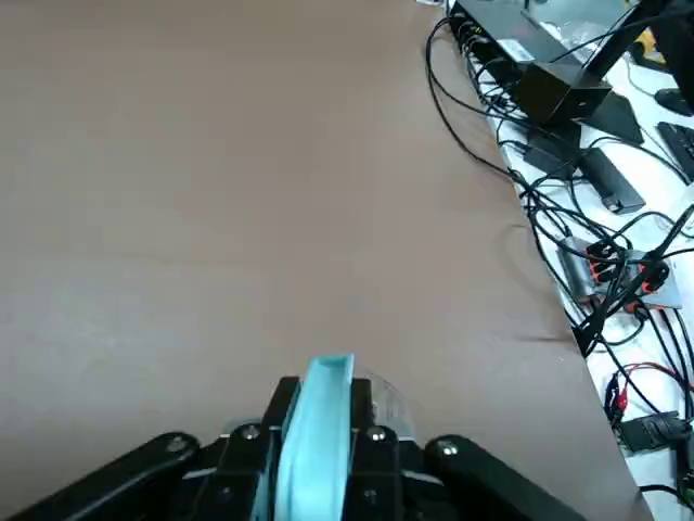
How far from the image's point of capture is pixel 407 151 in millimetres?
640

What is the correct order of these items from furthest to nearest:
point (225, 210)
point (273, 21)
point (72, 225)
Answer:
point (273, 21), point (225, 210), point (72, 225)

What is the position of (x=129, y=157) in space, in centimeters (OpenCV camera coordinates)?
(-25.7, -12.7, 49.0)

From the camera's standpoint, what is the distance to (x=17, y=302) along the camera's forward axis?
370 millimetres

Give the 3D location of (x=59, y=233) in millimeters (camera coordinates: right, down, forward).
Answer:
(-289, -33, 415)

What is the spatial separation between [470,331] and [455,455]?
0.41 metres

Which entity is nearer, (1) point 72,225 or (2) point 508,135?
(1) point 72,225

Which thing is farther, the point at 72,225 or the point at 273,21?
the point at 273,21

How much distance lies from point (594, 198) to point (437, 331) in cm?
44.6

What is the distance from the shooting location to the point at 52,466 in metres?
0.32

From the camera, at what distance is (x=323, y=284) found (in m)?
0.47

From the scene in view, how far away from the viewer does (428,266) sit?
0.53 m

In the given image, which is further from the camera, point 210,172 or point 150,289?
point 210,172

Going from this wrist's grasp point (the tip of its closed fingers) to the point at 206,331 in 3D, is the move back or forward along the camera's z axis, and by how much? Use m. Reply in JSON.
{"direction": "forward", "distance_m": 0.249}

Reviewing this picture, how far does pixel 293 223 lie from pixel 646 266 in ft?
1.51

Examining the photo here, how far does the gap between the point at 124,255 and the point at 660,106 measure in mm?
1201

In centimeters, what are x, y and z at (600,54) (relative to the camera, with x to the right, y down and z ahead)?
(48.9, -41.2, 81.2)

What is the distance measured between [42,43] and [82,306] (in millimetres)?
400

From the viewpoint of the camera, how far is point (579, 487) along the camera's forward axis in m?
0.42

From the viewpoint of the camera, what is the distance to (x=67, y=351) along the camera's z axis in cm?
36.1

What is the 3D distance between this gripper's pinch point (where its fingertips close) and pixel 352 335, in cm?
29.1

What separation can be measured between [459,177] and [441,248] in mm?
152

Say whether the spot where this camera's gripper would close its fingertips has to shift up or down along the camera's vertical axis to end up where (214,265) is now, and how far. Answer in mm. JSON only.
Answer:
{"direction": "up", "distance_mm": 52}

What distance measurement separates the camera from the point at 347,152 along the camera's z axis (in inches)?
23.64

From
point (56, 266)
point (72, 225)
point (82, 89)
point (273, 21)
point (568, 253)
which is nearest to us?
point (56, 266)

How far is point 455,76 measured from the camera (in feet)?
2.65

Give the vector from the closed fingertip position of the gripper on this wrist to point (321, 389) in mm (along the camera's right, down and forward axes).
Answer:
(-2, -6, -2)
